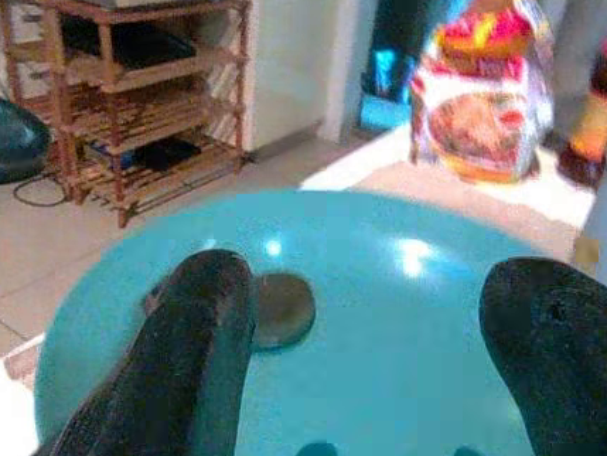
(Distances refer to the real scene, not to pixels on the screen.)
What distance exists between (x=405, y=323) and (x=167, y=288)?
181 millimetres

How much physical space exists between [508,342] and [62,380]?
15.4cm

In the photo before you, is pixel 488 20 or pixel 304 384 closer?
pixel 304 384

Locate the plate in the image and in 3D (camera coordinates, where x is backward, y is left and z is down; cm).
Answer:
(370, 368), at (-22.7, -2.7, 5.6)

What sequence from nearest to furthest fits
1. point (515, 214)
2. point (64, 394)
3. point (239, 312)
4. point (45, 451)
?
point (45, 451)
point (239, 312)
point (64, 394)
point (515, 214)

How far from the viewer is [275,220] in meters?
0.289

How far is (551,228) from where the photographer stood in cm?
37.1

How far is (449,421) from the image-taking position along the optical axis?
20.7 centimetres

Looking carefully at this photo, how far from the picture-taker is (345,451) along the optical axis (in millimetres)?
194

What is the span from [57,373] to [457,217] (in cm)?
19.6

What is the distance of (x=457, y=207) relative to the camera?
1.264 ft

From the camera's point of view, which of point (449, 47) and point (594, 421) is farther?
point (449, 47)

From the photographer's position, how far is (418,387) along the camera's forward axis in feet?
0.724

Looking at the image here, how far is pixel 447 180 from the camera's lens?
0.419m

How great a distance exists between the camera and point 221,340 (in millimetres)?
76

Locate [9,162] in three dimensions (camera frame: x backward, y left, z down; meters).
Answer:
(-0.160, 0.080, -0.018)

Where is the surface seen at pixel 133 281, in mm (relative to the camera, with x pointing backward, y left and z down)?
(-238, 69, 22)
